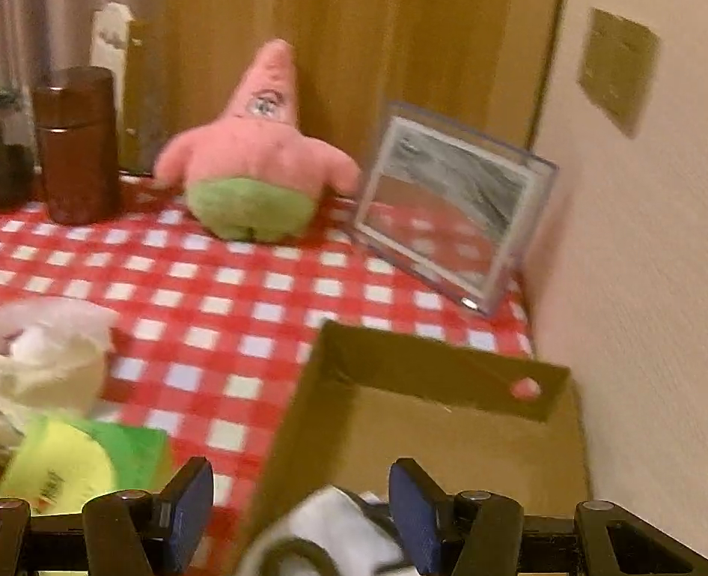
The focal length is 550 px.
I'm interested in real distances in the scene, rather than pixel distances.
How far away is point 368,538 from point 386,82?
0.56 m

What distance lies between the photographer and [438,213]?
23.92 inches

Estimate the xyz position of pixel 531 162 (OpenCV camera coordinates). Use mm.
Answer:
(179, -127, 535)

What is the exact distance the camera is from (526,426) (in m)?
0.46

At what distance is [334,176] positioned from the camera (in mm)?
663

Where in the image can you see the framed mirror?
(452, 207)

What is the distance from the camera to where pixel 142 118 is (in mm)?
1192

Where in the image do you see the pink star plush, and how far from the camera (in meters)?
(261, 155), 0.608 meters

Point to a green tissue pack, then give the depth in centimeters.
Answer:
(78, 477), 27.8 centimeters

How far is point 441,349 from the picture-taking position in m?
0.45

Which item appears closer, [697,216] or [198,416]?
[697,216]

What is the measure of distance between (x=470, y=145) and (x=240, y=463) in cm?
39.1

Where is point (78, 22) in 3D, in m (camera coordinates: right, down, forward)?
(-0.836, -0.855, 1.463)

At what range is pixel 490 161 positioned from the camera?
1.843 feet

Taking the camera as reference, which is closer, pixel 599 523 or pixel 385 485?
pixel 599 523

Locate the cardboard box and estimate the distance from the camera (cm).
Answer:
(452, 417), 46.5 cm

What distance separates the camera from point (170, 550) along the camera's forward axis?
83 millimetres

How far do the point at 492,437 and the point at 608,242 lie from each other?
189mm

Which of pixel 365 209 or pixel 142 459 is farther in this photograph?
pixel 365 209

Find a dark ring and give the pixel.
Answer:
[295, 563]

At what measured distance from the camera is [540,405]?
0.46 metres

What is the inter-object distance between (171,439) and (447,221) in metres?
0.36
